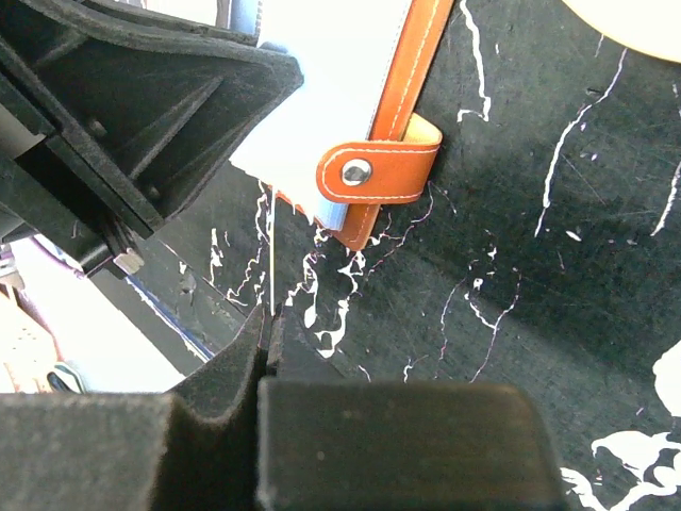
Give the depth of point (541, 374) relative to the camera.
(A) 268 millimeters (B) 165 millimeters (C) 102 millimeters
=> B
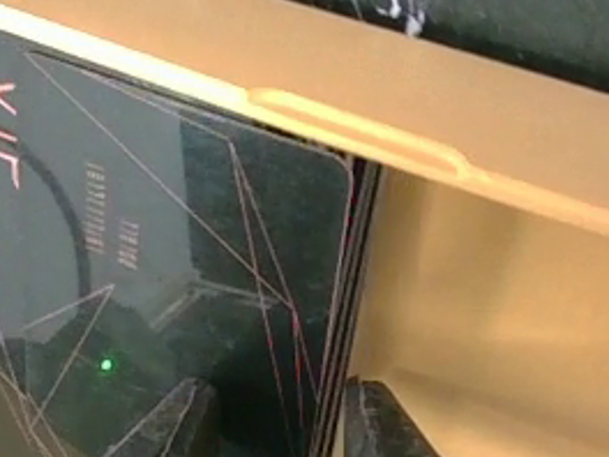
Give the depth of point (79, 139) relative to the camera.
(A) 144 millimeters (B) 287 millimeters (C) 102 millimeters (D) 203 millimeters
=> A
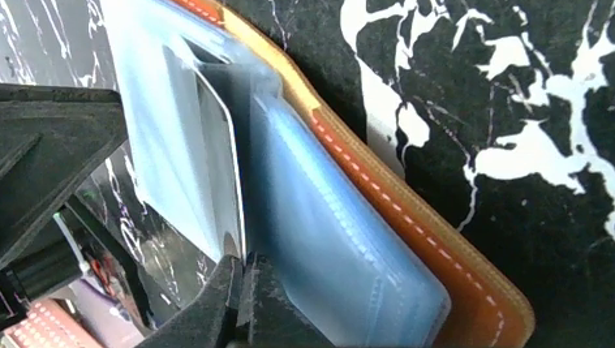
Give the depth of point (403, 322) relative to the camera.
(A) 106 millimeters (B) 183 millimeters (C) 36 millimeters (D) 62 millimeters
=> A
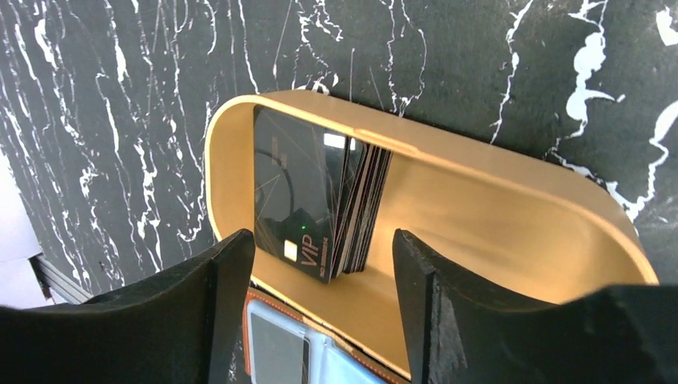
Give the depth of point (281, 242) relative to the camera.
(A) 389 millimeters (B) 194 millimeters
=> B
